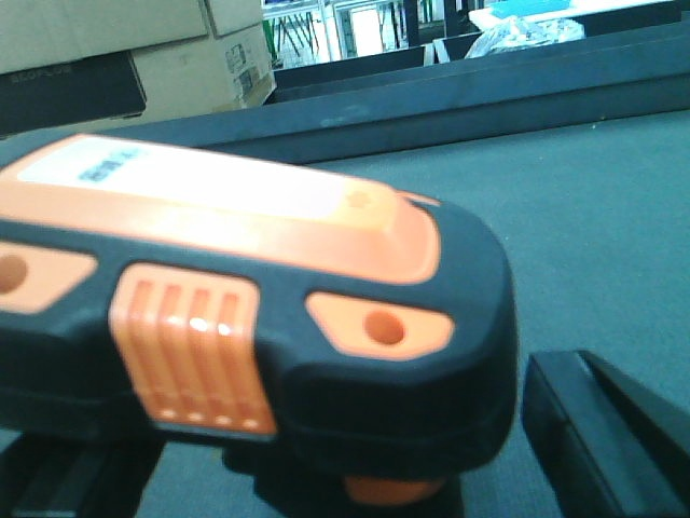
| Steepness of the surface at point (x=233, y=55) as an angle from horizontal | 89° |
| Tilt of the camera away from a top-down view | 61° |
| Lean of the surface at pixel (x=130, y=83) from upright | 0° |
